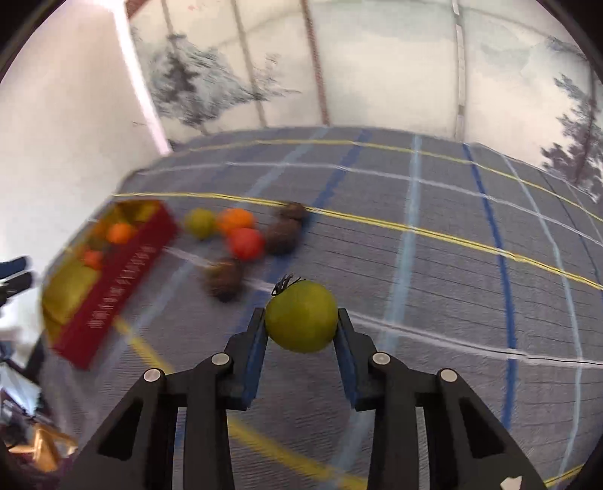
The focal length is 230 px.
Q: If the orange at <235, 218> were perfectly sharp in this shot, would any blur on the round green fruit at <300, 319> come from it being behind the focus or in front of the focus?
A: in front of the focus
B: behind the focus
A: A
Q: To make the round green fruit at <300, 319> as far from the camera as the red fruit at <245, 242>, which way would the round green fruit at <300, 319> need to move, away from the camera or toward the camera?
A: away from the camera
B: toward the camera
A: A
